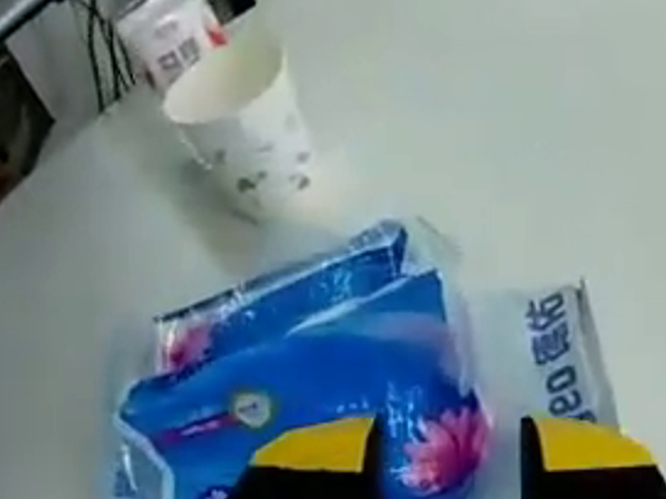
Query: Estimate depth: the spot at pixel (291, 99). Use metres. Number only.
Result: 0.24
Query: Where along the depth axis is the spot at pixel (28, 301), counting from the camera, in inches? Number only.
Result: 13
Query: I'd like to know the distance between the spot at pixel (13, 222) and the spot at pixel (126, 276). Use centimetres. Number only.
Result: 21
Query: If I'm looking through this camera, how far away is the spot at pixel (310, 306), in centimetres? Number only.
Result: 20
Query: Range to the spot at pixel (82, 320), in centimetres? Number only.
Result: 30
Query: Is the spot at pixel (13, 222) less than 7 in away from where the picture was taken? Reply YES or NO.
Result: NO
